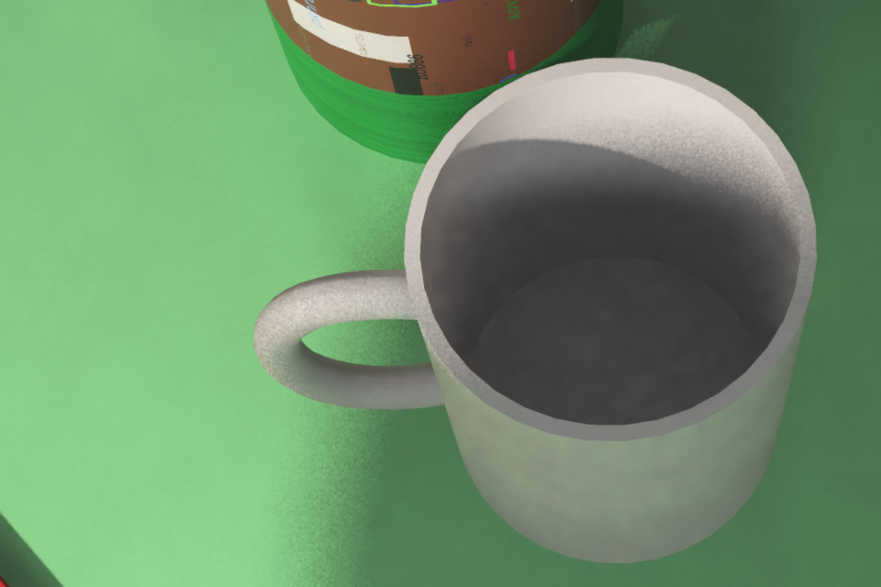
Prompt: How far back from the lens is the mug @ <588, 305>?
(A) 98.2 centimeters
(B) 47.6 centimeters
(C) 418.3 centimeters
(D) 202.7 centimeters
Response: B

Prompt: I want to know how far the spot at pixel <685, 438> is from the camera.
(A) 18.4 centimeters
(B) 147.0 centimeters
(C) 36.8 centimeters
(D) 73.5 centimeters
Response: C

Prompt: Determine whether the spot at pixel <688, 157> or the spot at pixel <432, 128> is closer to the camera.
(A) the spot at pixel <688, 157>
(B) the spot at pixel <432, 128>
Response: A

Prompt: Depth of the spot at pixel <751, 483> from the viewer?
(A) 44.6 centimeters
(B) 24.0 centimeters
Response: A

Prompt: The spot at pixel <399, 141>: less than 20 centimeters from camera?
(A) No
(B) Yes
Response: A

